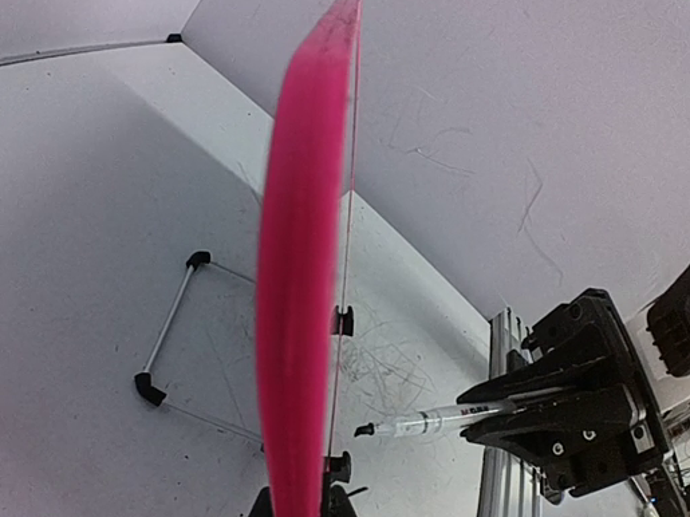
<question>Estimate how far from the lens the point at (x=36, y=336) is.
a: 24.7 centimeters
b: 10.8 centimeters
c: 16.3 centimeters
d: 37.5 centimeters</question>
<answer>a</answer>
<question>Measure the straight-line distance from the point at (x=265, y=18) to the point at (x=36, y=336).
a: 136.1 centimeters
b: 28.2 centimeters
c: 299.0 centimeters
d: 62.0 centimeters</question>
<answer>d</answer>
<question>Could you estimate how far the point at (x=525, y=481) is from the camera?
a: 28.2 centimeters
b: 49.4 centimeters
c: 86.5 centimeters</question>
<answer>b</answer>
